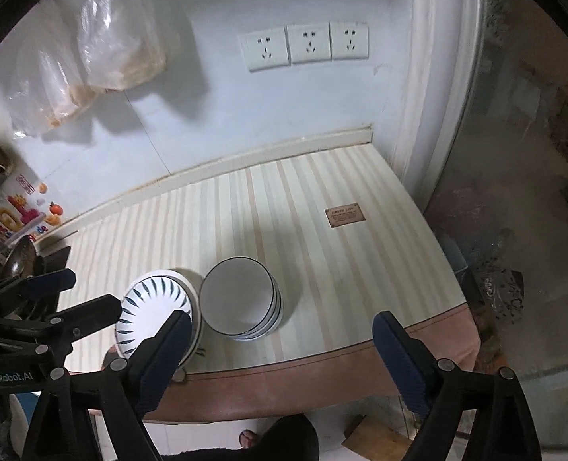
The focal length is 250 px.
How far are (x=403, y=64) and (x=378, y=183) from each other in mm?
307

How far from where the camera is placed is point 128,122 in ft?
1.45

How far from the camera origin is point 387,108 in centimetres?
54.8

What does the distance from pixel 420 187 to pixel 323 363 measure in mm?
508

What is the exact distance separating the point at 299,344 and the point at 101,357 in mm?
442

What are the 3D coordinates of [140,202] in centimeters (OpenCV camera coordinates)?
(-42.1, -8.7, 62.4)

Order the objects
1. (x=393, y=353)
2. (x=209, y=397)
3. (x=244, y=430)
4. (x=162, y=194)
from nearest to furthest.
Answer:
(x=393, y=353), (x=209, y=397), (x=162, y=194), (x=244, y=430)

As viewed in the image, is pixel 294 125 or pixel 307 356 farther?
pixel 294 125

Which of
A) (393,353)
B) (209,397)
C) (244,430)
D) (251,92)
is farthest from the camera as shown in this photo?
(244,430)

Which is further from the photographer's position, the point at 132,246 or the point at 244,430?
the point at 244,430

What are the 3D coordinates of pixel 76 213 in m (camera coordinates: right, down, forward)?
(-0.689, -0.070, 0.593)

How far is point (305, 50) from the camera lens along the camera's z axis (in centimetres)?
40.5

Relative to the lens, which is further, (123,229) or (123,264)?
(123,229)

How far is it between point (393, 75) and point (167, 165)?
624mm

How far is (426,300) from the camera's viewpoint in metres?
0.37

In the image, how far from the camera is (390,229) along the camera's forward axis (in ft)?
1.52

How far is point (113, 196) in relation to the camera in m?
0.60

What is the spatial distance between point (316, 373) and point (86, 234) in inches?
30.60

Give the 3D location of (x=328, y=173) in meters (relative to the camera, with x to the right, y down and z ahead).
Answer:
(0.108, -0.139, 0.574)

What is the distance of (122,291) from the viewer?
463 millimetres

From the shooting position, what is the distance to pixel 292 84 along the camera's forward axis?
47.2cm

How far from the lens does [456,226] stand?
0.50 metres

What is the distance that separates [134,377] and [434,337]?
430mm
